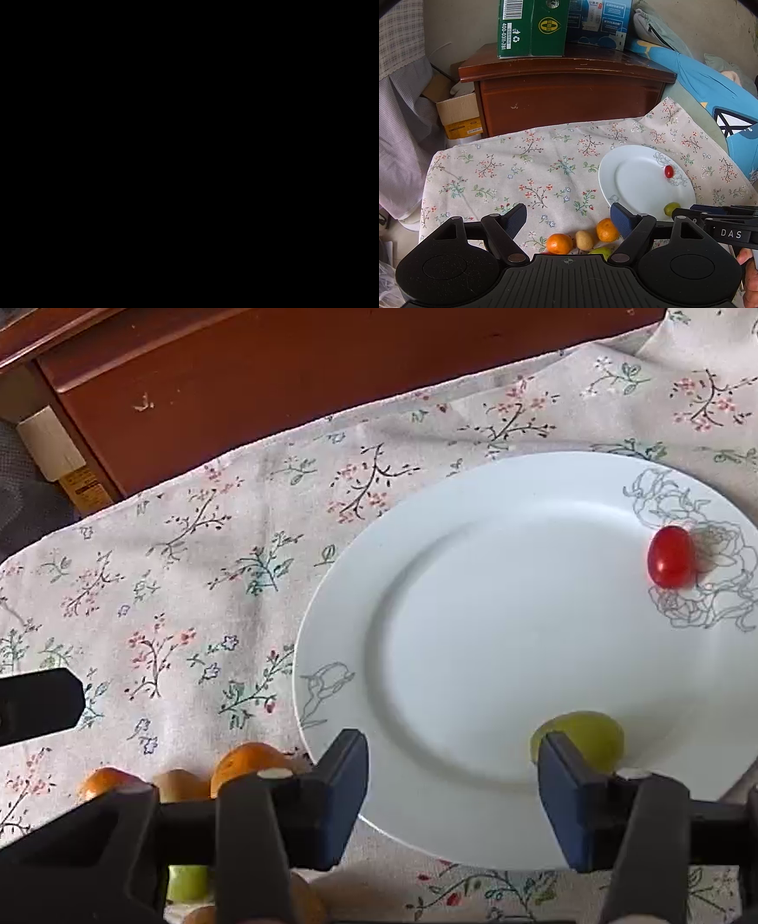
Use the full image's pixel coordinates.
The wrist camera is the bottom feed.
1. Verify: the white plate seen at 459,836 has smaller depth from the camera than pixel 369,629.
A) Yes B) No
A
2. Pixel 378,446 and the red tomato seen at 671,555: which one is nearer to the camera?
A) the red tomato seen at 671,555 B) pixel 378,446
A
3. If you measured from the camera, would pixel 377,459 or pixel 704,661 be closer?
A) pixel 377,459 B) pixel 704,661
B
